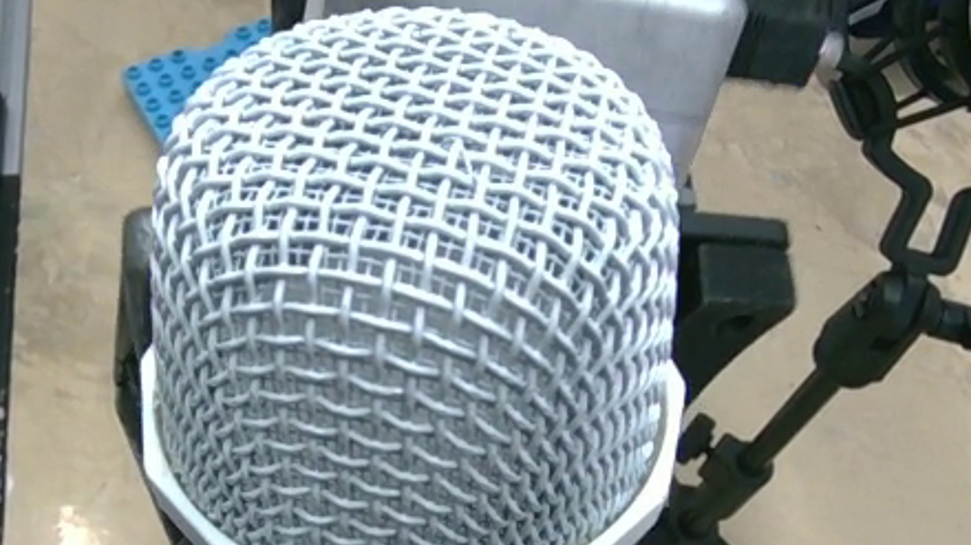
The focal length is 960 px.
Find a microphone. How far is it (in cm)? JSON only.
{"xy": [415, 391], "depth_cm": 6.5}
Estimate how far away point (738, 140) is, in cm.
66.3
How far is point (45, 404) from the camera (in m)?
0.542
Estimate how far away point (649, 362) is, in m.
0.073
